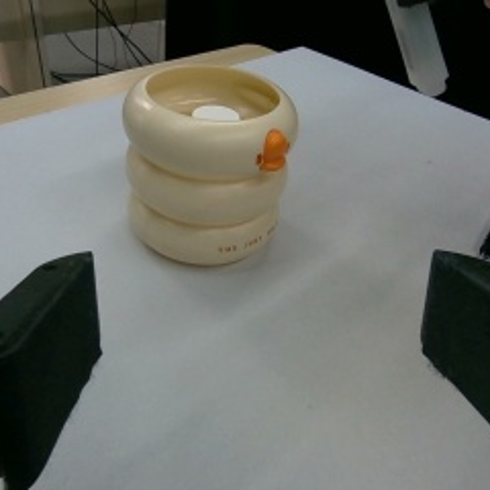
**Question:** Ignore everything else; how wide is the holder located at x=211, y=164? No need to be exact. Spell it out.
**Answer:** nine centimetres

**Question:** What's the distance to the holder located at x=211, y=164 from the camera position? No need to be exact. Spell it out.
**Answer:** twenty-three centimetres

